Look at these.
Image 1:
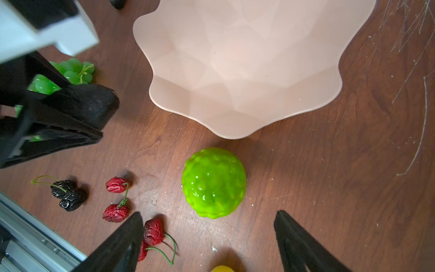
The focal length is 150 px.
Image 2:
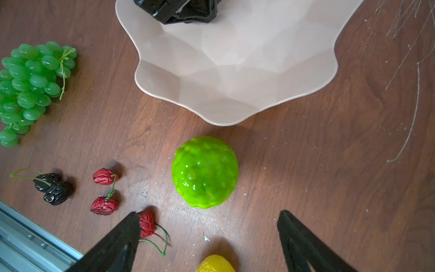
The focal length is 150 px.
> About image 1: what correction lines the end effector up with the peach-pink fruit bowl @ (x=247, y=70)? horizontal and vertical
59 millimeters right, then 63 millimeters up.
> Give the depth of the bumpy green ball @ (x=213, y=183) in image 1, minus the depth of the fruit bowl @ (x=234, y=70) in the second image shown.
-59 millimeters.
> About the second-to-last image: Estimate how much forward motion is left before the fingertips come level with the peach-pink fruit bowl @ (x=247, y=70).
173 millimeters.
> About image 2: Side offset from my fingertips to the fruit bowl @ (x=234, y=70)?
39 millimeters right.
